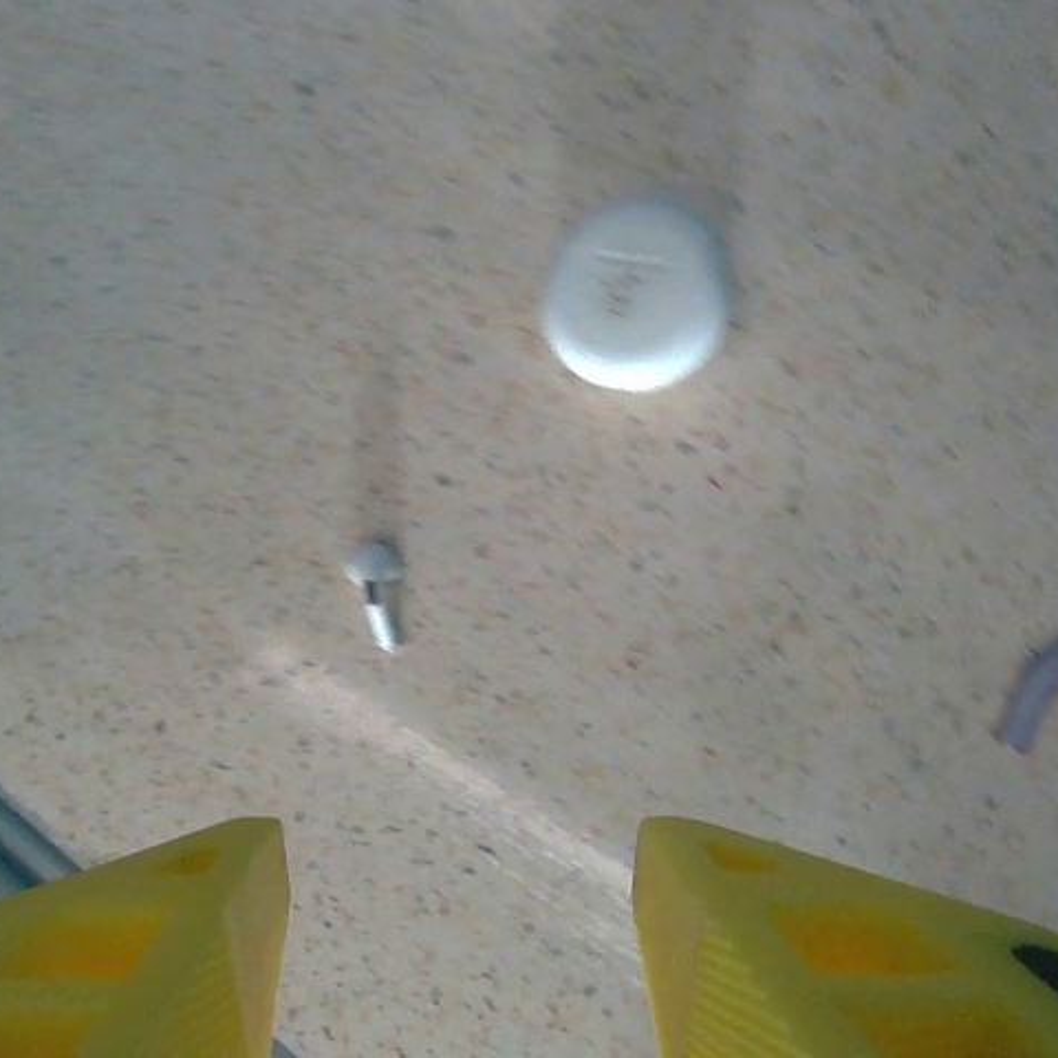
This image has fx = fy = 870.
Hey, how wide's the white case? Answer: Around 46 millimetres across.
Give me the depth of the white earbud at <378, 591>. Answer: I'd estimate 257 millimetres.
Depth of the white case from the viewer? Answer: About 217 millimetres from the camera.
what depth is the lavender earbud at <1056, 684> at Answer: Close to 201 millimetres.
